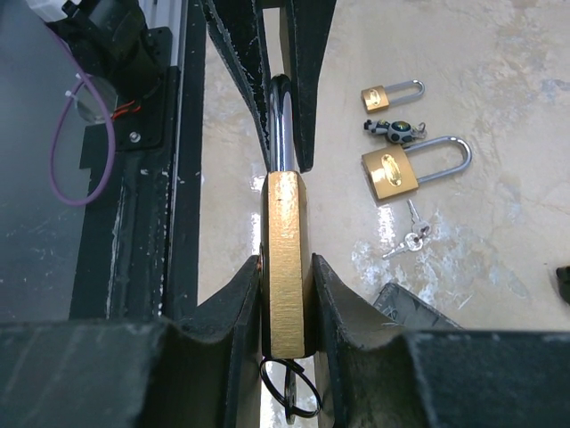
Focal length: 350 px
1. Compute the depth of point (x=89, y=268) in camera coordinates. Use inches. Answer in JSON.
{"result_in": 16.2}
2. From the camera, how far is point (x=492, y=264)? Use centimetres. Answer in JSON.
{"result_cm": 34.9}
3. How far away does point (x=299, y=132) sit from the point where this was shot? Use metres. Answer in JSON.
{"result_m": 0.142}
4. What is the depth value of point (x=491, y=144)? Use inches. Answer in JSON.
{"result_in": 15.3}
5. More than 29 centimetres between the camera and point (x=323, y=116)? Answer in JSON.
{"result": true}
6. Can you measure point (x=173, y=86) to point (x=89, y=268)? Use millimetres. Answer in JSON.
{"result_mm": 263}
